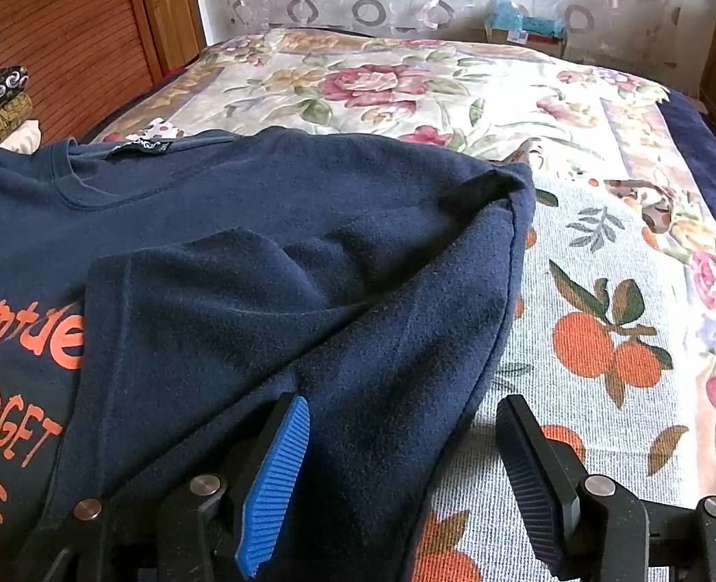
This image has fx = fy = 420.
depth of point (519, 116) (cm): 72.7
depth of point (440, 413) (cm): 10.2
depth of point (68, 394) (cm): 12.1
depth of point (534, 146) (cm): 54.2
